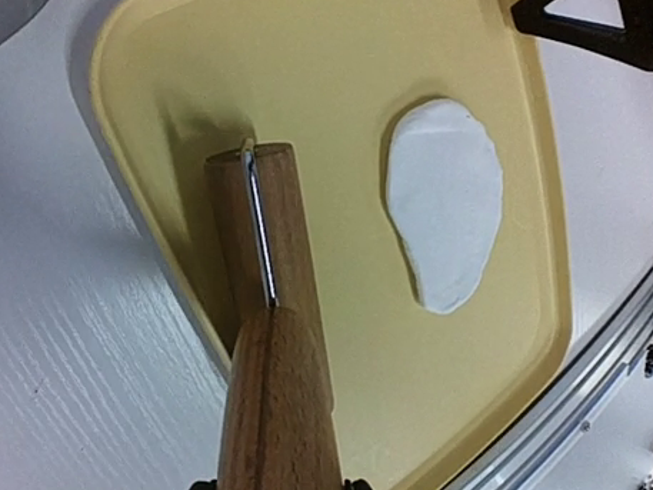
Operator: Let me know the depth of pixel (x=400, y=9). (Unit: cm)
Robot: Roughly 20 cm from the viewpoint.
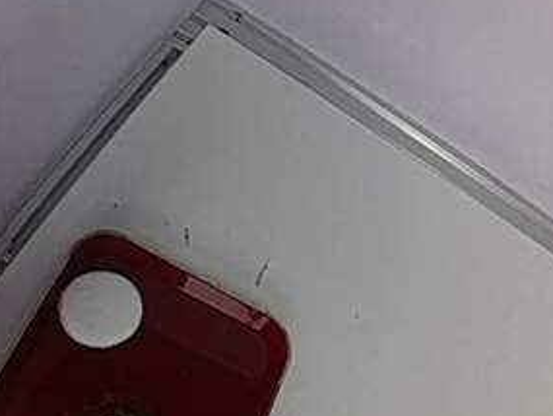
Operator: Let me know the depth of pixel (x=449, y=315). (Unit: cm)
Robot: Roughly 55 cm from the viewpoint.
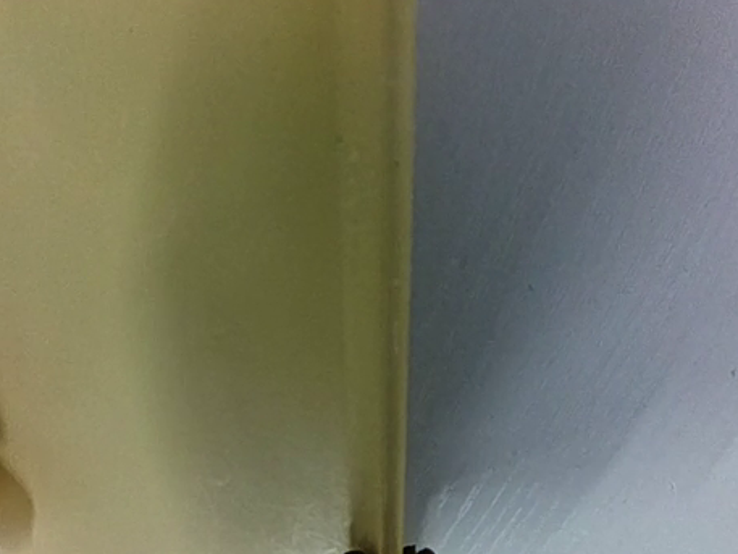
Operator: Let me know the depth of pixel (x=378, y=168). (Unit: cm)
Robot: Roughly 8 cm from the viewpoint.
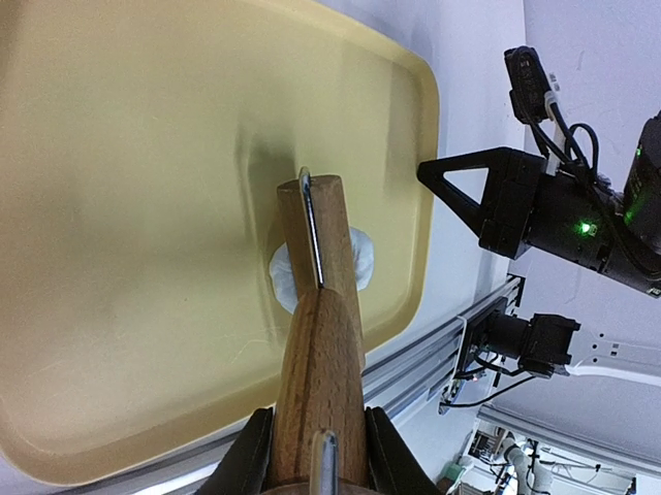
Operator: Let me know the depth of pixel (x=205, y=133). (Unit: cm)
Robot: Roughly 14 cm from the viewpoint.
